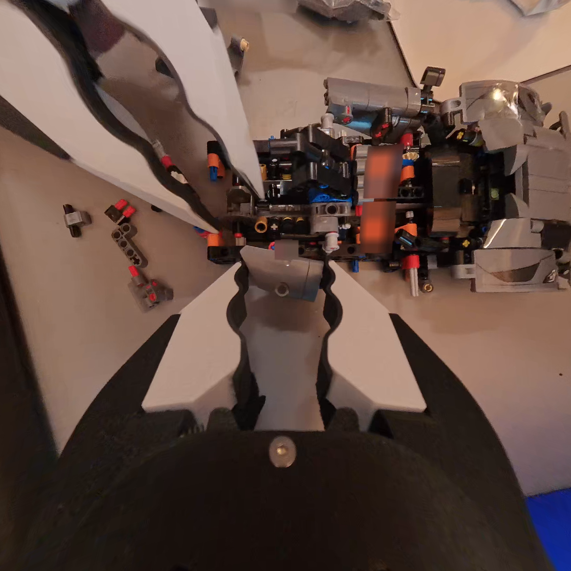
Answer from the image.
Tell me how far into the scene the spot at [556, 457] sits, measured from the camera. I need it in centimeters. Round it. 17 centimeters.
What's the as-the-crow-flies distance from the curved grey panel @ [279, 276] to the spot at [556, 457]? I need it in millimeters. 238 millimeters.
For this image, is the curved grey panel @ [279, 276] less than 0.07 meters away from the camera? No.
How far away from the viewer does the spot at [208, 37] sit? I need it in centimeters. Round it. 8 centimeters.
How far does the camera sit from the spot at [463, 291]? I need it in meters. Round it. 0.18 meters.
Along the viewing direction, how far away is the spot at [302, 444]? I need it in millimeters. 51 millimeters.
